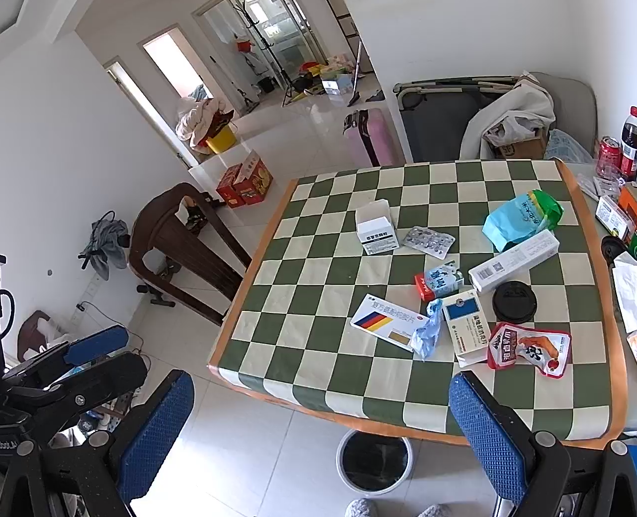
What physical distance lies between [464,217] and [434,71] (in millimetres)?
980

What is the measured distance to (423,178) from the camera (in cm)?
82.8

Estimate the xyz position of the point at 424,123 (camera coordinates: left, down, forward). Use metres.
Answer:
(-0.492, -0.647, 1.288)

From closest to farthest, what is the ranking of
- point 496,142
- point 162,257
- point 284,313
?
point 284,313
point 496,142
point 162,257

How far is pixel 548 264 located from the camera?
20.07 inches

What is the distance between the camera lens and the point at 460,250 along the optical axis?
2.047ft

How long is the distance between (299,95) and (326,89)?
2.191 ft

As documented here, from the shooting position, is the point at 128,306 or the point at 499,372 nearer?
the point at 499,372

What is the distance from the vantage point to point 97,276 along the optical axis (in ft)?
6.457

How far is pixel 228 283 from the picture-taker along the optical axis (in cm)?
131.5

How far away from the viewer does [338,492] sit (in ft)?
3.231

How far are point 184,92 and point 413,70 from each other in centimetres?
382.1

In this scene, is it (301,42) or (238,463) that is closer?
(238,463)

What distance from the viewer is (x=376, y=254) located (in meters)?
0.719

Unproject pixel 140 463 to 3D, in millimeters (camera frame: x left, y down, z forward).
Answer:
(57, 63, 68)

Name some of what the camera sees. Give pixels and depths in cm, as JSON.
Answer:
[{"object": "teal bag", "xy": [519, 218], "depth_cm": 57.2}, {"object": "red snack packet", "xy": [529, 349], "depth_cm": 43.2}, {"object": "black liner", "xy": [375, 459], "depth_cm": 95.7}, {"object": "green checked table", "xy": [323, 290], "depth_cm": 71.2}, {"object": "striped medicine box", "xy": [385, 321], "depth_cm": 59.7}, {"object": "black lid", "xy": [514, 302], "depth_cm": 49.8}]

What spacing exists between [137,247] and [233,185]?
1.620 metres

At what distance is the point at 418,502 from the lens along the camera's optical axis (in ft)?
2.758
